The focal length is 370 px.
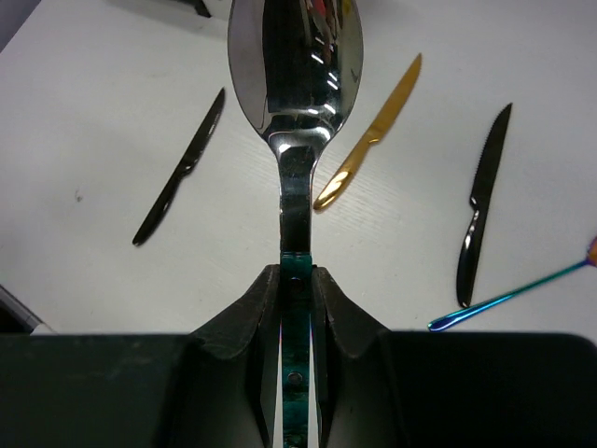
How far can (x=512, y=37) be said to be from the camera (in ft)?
1.301

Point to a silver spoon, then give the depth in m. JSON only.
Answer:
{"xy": [294, 64], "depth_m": 0.115}

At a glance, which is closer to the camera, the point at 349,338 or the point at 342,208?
the point at 349,338

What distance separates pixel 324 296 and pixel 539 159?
35.3 centimetres

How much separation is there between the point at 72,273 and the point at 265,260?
0.774 ft

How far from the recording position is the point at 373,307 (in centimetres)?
35.3

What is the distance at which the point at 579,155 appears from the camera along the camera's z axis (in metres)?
0.351

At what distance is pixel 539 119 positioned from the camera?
0.368 m

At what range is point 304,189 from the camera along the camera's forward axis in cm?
13.2

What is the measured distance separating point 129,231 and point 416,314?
1.075ft

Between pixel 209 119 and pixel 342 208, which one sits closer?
pixel 342 208

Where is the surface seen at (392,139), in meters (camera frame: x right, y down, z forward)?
(0.104, -0.089, 0.393)

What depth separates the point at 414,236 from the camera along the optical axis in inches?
14.28

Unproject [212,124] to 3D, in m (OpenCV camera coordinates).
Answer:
(-0.100, -0.117, 0.440)

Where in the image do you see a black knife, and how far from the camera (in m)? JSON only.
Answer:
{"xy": [479, 211], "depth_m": 0.353}

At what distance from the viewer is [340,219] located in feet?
1.253

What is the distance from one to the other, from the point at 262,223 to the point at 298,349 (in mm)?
275

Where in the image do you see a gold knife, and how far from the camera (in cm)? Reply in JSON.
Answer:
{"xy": [360, 148], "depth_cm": 39.5}

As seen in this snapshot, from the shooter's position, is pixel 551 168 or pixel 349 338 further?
pixel 551 168

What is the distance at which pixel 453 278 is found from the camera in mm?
345
